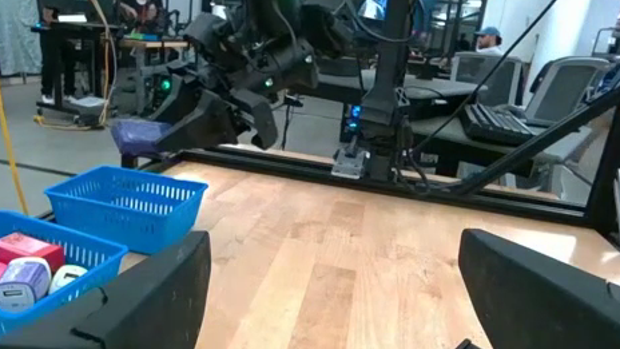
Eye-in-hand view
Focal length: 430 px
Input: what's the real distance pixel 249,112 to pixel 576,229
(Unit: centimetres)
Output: around 59.5 cm
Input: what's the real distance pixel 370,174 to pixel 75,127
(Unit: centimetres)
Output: around 356.2 cm
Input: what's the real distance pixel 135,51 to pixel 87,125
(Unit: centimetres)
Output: around 81.1 cm
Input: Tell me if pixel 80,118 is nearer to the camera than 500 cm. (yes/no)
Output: yes
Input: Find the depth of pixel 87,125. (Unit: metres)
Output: around 3.709 m
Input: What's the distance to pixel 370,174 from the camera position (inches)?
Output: around 30.5 in
